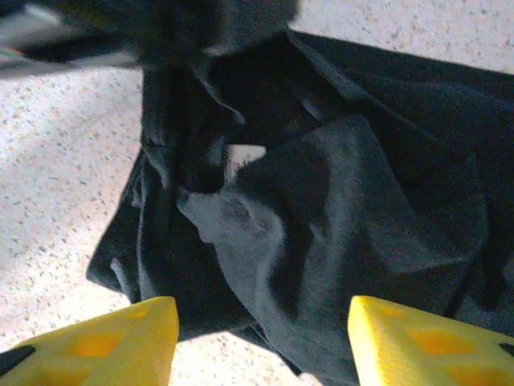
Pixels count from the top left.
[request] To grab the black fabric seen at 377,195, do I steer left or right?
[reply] Right
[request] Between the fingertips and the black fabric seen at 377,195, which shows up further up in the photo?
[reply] The black fabric seen at 377,195
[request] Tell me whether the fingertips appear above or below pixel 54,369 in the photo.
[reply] Above
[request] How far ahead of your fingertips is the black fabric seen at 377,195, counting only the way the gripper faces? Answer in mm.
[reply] Around 47 millimeters
